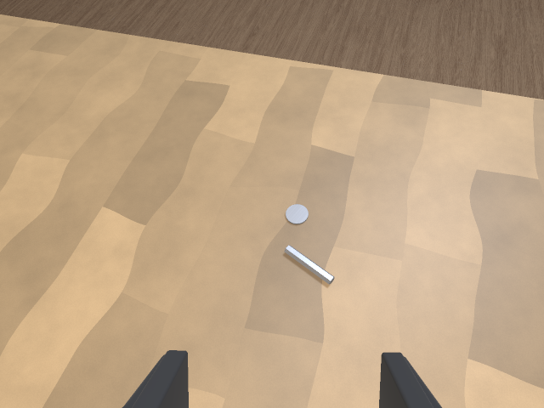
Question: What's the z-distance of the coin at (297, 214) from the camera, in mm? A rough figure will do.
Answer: 349 millimeters

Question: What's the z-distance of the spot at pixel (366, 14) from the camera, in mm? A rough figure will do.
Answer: 1768 millimeters

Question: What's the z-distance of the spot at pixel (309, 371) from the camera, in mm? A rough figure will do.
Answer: 278 millimeters

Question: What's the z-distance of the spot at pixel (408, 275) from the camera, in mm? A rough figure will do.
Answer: 311 millimeters

